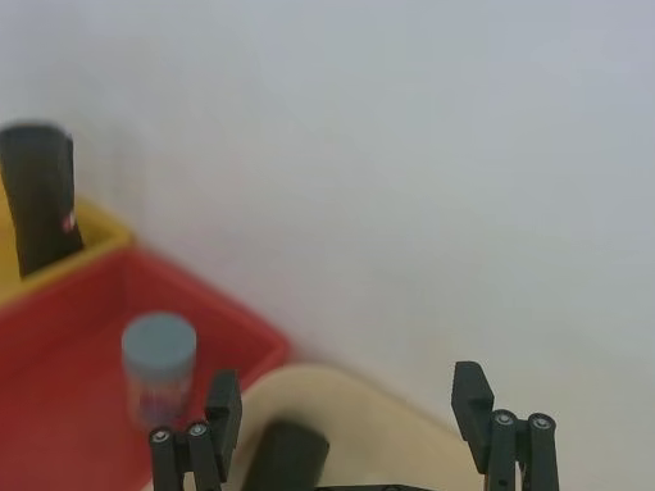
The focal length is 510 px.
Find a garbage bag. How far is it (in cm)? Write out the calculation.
Pixel: (278, 457)
Edge pixels: (253, 458), (317, 481)
Apparent size = √((317 − 253)² + (481 − 458)²) = 68 px
Physical size ≈ 4.7 cm
Depth = focal length × physical size / apparent size = 510 × 4.7 / 68 = 35.2 cm
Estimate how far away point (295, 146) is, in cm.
32.8
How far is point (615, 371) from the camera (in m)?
0.276
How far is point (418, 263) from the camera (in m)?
0.318
